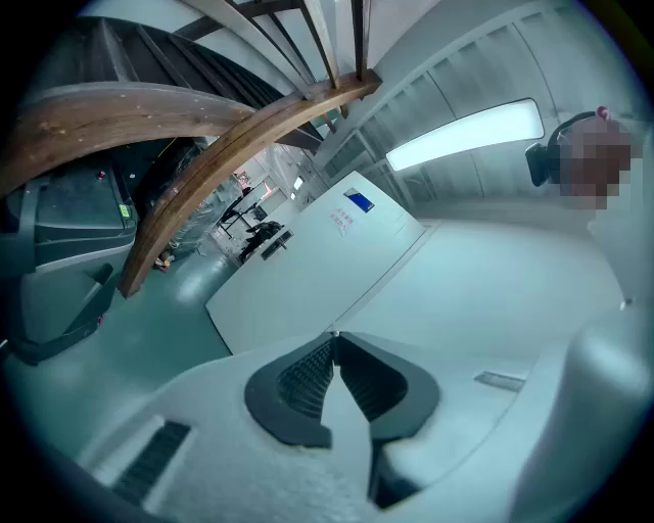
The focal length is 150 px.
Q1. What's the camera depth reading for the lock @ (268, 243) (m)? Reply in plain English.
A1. About 1.28 meters from the camera.

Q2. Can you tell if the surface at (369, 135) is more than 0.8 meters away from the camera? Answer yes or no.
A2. Yes.

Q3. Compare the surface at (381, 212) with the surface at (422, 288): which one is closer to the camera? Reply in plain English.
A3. It's the surface at (422, 288).

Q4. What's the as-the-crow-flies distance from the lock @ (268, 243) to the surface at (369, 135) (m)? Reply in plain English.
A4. Straight line: 1.66 meters.

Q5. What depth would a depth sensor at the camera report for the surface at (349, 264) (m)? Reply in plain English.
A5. 1.18 meters from the camera.

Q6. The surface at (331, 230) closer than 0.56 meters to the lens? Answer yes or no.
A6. No.

